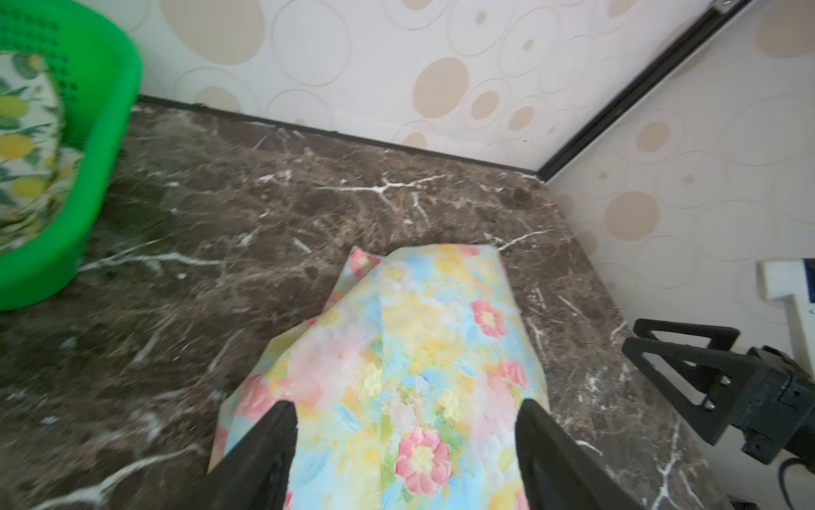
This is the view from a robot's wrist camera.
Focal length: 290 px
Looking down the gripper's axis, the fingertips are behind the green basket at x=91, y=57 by 243 mm.
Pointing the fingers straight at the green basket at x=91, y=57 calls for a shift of 282 mm left and 121 mm up.
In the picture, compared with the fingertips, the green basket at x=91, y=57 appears higher.
